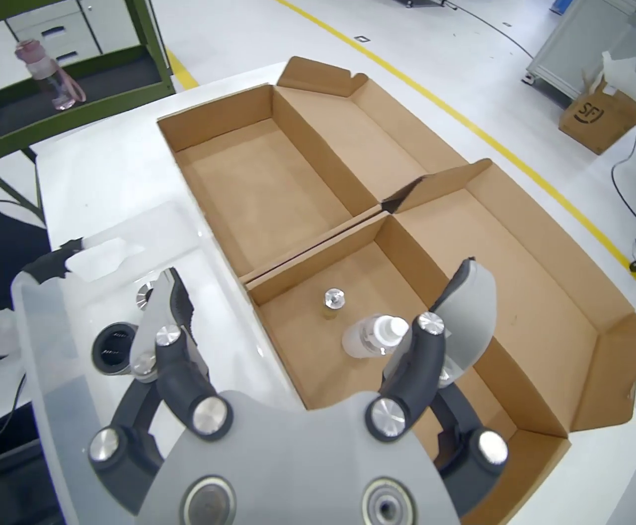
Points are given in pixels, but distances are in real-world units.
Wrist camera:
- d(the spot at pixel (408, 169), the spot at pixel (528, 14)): 423.0 centimeters
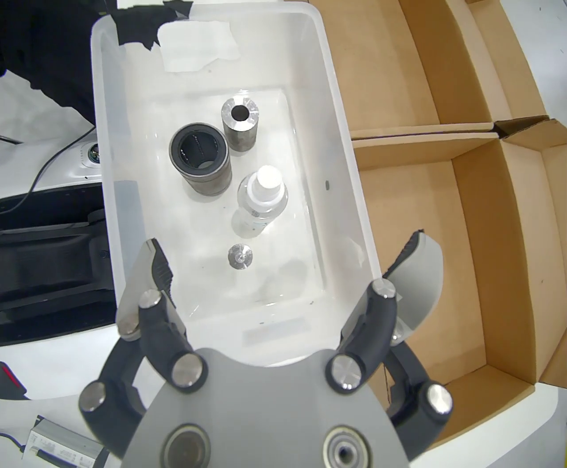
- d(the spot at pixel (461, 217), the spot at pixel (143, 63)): 43.8 centimeters
